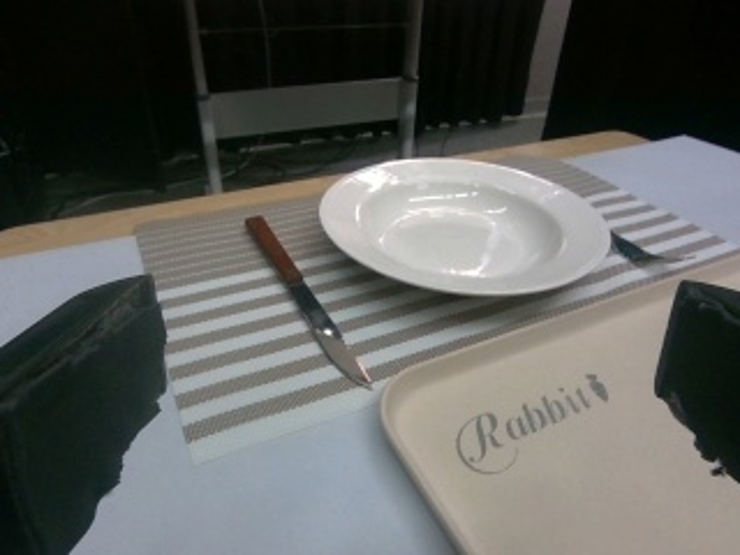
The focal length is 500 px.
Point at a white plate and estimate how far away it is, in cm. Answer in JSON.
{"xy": [465, 227], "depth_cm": 41.8}
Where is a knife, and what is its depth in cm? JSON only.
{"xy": [324, 329], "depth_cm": 31.2}
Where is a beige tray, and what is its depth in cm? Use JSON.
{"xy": [595, 484], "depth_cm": 22.8}
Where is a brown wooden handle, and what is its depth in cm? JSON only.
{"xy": [260, 230], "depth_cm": 40.0}
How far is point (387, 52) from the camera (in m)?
2.086
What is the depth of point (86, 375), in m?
0.066
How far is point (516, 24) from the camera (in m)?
2.374
